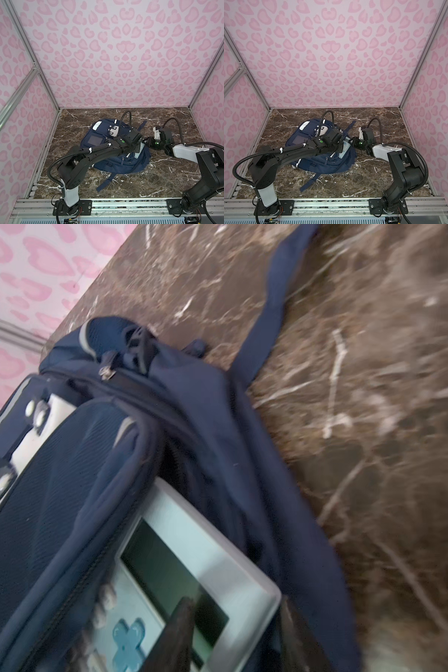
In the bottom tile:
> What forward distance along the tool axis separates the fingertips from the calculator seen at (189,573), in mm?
around 6 mm
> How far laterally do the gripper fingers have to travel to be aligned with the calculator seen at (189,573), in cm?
1.9 cm left
